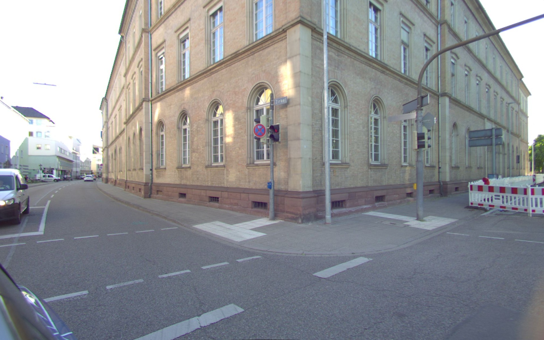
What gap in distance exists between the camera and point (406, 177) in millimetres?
13565

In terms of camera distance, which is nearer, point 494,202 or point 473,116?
point 494,202

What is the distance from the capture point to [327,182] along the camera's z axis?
8197mm

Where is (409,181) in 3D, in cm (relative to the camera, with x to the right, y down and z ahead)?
(688, 57, 1374)

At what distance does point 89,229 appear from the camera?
8.33 metres

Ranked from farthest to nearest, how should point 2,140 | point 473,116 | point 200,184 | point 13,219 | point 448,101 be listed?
1. point 2,140
2. point 473,116
3. point 448,101
4. point 200,184
5. point 13,219

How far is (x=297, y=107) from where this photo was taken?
8.53 m

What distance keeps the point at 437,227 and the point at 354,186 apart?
2.96 m

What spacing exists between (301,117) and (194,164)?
6.95 meters

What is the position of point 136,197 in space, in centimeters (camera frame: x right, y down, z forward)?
(-897, 188, 1934)

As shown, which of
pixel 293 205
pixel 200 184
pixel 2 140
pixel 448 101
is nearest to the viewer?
pixel 293 205

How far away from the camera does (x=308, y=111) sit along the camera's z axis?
8.66m

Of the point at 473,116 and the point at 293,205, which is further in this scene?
the point at 473,116

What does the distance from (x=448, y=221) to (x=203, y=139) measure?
399 inches

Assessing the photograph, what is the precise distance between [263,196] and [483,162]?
22018 mm

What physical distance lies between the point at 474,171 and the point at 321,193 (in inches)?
701

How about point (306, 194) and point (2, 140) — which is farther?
point (2, 140)

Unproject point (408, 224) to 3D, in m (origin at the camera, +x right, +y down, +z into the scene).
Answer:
(4.48, 1.70, 8.97)

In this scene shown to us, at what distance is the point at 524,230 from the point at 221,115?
10856 mm

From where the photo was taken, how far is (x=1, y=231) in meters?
7.80

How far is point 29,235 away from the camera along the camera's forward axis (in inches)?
283

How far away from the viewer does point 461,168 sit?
18.6 metres

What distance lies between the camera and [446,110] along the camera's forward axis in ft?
54.4
